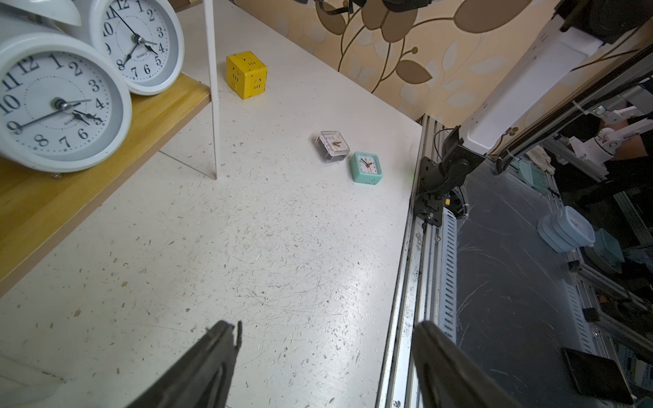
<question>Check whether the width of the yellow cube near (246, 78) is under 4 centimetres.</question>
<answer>No</answer>
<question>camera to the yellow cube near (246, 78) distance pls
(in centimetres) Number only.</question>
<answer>45.5</answer>
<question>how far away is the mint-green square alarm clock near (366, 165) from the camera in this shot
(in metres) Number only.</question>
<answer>0.492</answer>
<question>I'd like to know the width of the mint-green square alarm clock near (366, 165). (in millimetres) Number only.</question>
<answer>69</answer>
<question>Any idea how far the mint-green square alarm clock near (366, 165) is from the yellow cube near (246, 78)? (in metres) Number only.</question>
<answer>0.294</answer>
